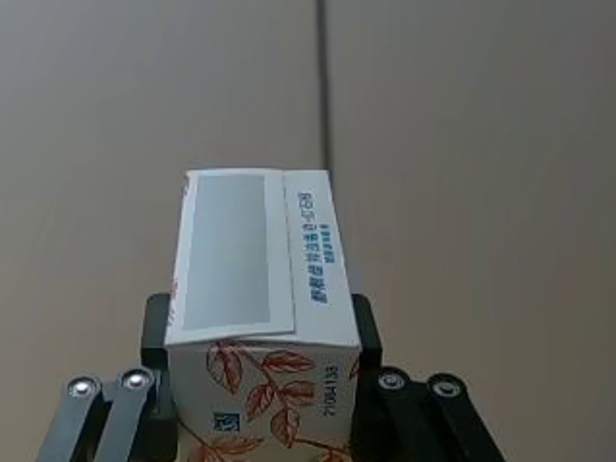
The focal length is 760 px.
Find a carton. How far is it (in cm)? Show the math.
Pixel: (261, 335)
Edges: (168, 326), (353, 321)
Size in pixels = sqrt((353 - 168)^2 + (326 - 321)^2) = 185 px
True size ≈ 3.5 cm
Depth = focal length * true size / size in pixels = 760 * 3.5 / 185 = 14.4 cm
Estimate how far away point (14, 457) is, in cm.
43.5
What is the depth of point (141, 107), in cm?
42.3
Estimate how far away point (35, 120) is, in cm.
42.3
